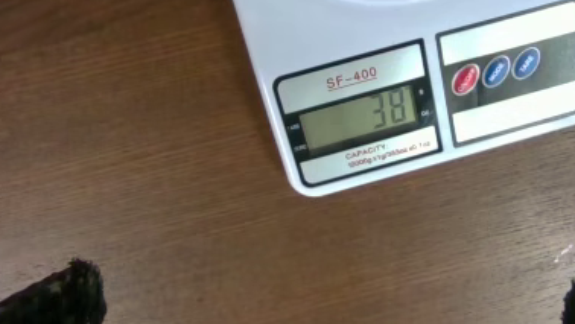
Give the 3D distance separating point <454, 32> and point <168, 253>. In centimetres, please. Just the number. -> 17.7
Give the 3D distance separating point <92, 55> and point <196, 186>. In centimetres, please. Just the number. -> 7.8
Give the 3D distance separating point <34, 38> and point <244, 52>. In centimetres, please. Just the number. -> 9.4
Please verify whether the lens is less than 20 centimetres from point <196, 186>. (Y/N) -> N
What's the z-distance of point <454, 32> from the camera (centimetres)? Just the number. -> 20.6
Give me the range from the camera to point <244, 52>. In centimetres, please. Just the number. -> 23.2
